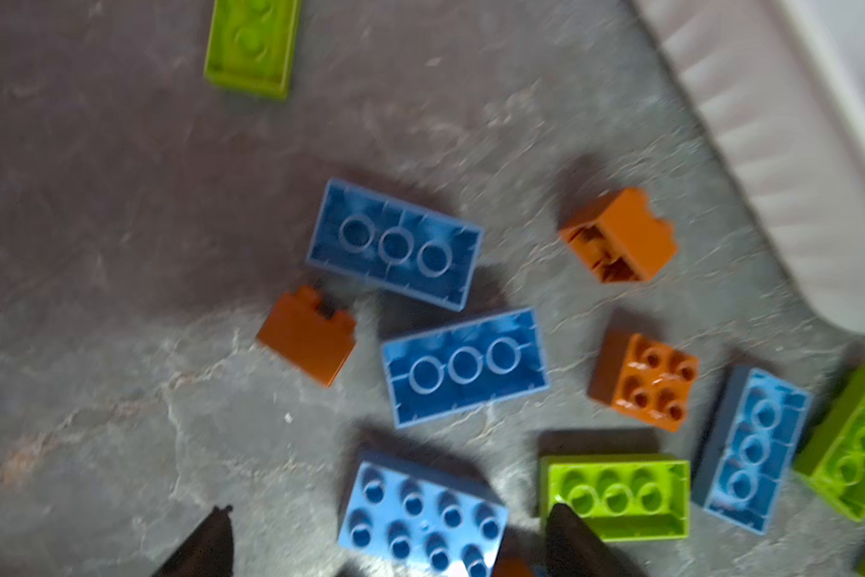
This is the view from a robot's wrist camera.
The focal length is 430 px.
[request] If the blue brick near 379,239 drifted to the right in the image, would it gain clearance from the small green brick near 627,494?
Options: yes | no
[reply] no
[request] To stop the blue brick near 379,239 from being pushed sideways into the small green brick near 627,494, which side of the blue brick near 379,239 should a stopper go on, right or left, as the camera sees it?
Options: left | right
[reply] right
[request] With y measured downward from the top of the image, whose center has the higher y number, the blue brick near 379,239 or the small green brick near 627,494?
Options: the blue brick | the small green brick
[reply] the small green brick
